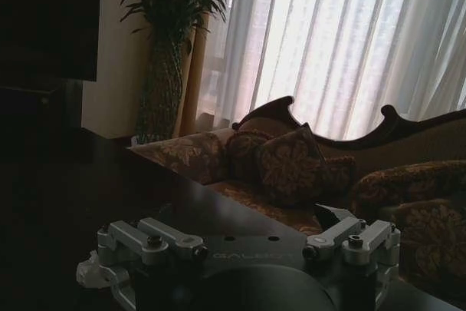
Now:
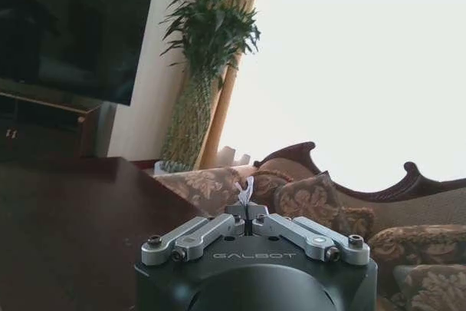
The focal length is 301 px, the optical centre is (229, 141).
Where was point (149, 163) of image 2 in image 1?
[127, 139]
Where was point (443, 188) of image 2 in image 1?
[421, 127]
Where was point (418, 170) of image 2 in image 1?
[396, 113]
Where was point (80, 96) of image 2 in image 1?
[40, 75]
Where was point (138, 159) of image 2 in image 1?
[114, 136]
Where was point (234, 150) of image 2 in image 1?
[212, 116]
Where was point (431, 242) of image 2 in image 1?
[412, 180]
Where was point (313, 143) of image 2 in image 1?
[290, 98]
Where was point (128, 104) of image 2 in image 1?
[94, 79]
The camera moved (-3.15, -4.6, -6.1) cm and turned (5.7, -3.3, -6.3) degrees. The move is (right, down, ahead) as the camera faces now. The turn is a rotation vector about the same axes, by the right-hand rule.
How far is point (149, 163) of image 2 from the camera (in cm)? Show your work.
Same point in image 1: (127, 139)
Lens distortion: small
Corrected for the turn = (127, 139) rotated by (-5.7, 3.3, 6.3) degrees = (145, 159)
Shift in x = 145 - 149 = -4 px, too small to triangulate
Depth: about 321.5 cm
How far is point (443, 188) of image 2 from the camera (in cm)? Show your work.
Same point in image 1: (421, 127)
Lens distortion: small
Corrected for the turn = (421, 127) rotated by (-5.7, 3.3, 6.3) degrees = (446, 180)
Shift in y = 180 - 188 = -8 px, too small to triangulate
Depth: about 147.3 cm
